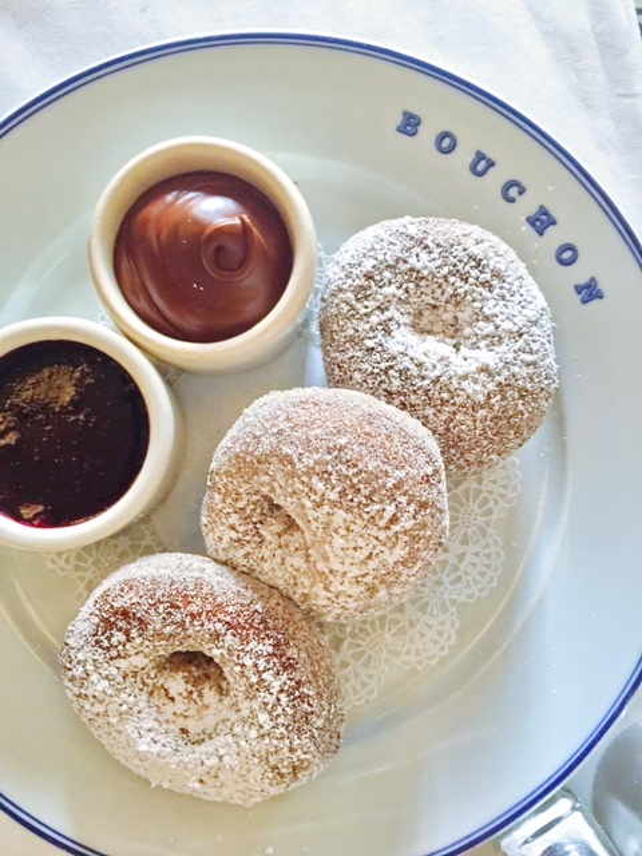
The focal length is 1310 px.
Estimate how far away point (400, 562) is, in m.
0.38
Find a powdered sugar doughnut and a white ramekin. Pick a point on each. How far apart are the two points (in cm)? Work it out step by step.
Powdered sugar doughnut: at (202, 680), depth ≈ 39.2 cm
White ramekin: at (252, 174), depth ≈ 40.0 cm
Difference across the image ≈ 15.4 cm
Depth difference = 40.0 - 39.2 = 0.8 cm
Distance = √(difference across the image² + depth difference²) = √(15.4² + 0.8²) = 15.4 cm
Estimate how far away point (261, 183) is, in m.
0.40
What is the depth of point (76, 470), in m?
0.39
